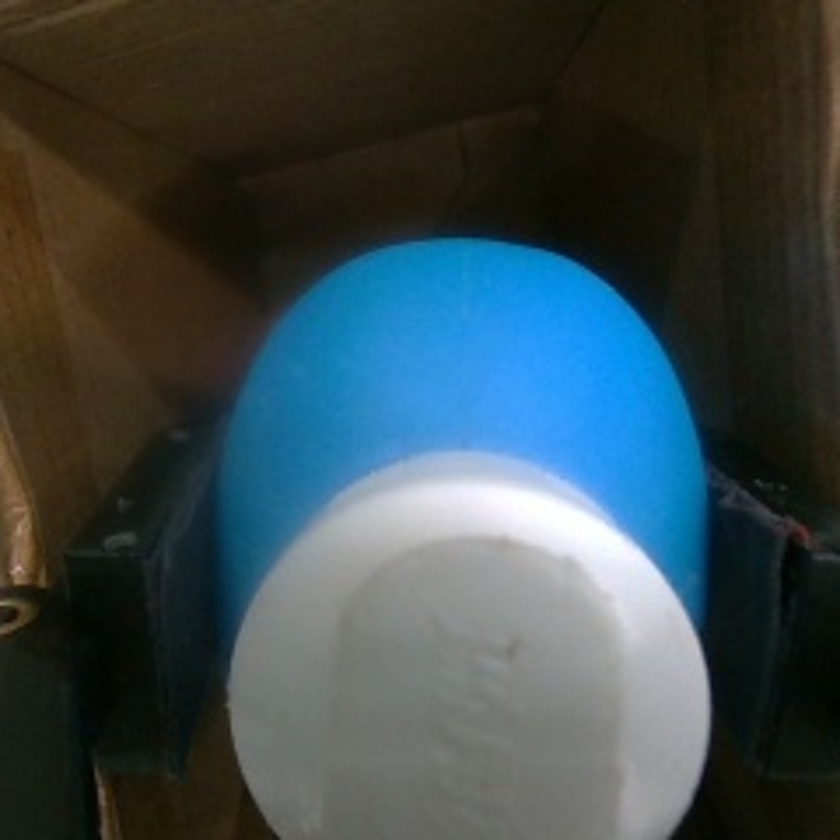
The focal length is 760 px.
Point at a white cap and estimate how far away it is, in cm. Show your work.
Pixel: (470, 684)
Opposite edges: (236, 645), (698, 645)
Size in the image = 698 - 236 = 462 px
Physical size ≈ 3.5 cm
Distance from the camera = focal length * physical size / size in the image = 760 * 3.5 / 462 = 5.8 cm
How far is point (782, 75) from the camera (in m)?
0.081
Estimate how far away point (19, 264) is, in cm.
9.8
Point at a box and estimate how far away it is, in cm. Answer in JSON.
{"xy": [134, 162], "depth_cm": 14.0}
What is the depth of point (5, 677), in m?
0.060
